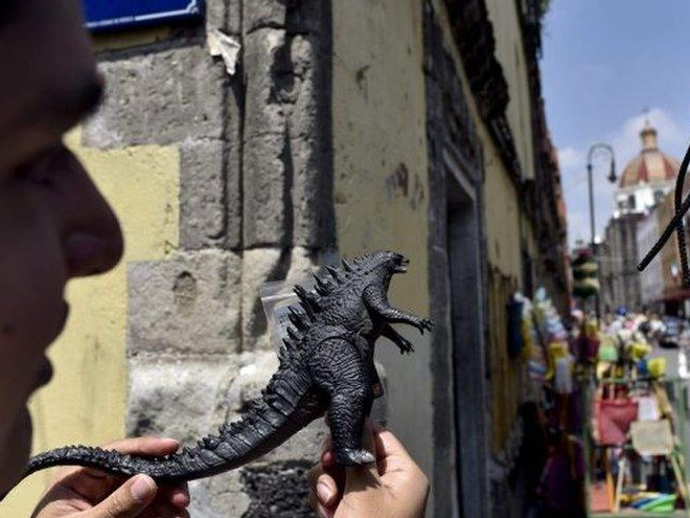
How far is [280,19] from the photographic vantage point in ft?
7.55

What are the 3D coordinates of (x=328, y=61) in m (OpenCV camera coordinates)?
(-0.05, -0.67, 2.38)

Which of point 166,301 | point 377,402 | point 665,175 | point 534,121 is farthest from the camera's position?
point 665,175

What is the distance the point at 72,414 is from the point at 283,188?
1066mm

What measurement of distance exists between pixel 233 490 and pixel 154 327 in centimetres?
59

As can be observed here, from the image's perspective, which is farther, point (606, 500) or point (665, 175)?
point (665, 175)

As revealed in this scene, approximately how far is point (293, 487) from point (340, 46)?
1.51m

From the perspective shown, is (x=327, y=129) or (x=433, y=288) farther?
(x=433, y=288)

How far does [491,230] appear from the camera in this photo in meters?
6.47

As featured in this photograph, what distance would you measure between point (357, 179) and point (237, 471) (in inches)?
43.2

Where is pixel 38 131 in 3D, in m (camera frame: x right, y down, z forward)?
(-0.26, -0.11, 0.62)

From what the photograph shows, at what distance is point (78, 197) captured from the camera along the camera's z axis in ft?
2.25

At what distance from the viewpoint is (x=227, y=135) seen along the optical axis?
230cm

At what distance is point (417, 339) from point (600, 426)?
12.9ft

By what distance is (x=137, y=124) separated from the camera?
2.46 meters

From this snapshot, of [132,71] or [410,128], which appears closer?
[132,71]

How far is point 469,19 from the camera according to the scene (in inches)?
189

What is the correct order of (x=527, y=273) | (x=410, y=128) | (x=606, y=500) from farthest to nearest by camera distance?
1. (x=527, y=273)
2. (x=606, y=500)
3. (x=410, y=128)

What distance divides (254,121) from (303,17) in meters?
0.38

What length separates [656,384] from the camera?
655cm

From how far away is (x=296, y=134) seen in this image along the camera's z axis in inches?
88.4

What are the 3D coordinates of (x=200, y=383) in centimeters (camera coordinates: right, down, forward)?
(-44, 38, 219)

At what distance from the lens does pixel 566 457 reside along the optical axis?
6.73 m
